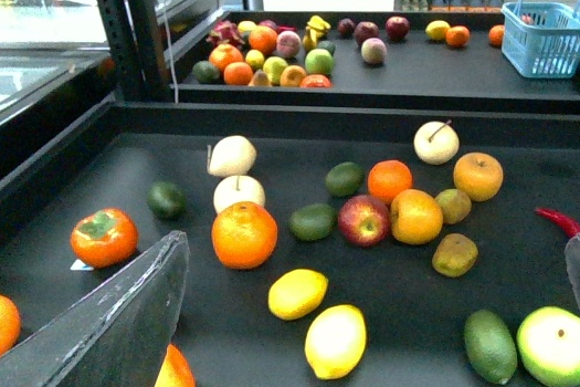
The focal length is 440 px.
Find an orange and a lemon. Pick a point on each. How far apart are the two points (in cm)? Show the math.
Orange: pixel (243, 232), depth ≈ 62.7 cm
Lemon: pixel (336, 337), depth ≈ 50.3 cm
Difference in the image plane ≈ 16.5 cm
Depth difference = 62.7 - 50.3 = 12.4 cm
Total distance = √(difference in the image plane² + depth difference²) = √(16.5² + 12.4²) = 20.6 cm
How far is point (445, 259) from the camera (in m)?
0.639
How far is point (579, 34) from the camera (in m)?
1.482
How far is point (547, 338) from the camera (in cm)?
50.3
